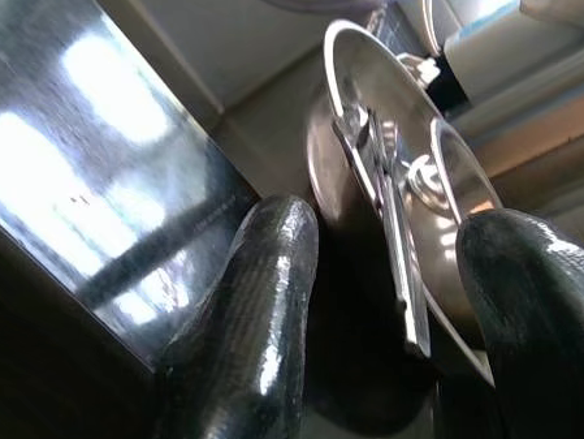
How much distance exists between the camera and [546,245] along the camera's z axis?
0.249 ft

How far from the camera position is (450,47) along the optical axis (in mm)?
472

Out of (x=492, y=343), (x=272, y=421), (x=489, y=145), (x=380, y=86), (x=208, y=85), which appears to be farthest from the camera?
(x=208, y=85)

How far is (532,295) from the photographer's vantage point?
70 millimetres

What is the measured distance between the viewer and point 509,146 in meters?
0.39

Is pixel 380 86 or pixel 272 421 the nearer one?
pixel 272 421

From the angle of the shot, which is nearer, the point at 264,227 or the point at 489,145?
the point at 264,227

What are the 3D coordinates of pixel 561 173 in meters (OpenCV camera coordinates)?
(0.203, -0.034, 0.387)

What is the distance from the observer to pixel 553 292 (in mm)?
67

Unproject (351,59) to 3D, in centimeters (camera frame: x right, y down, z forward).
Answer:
(2.9, -7.7, 25.0)

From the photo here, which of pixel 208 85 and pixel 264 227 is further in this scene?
pixel 208 85

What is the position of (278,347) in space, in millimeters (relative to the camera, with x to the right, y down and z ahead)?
(-2, 15, 62)

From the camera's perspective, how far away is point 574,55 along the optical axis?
14.40 inches

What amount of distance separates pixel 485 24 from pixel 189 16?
0.30 metres

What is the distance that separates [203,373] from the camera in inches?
2.27

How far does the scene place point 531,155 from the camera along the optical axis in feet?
1.26

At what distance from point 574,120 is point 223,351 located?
38.3cm

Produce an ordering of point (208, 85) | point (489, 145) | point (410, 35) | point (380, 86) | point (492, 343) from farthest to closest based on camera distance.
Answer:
point (208, 85), point (410, 35), point (489, 145), point (380, 86), point (492, 343)

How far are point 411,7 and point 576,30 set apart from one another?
15.8 centimetres

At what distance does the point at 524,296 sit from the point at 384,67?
21.7 cm

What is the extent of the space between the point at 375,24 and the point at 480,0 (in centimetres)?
17.2

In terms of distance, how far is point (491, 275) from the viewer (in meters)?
0.08

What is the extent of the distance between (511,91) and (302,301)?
0.37 m
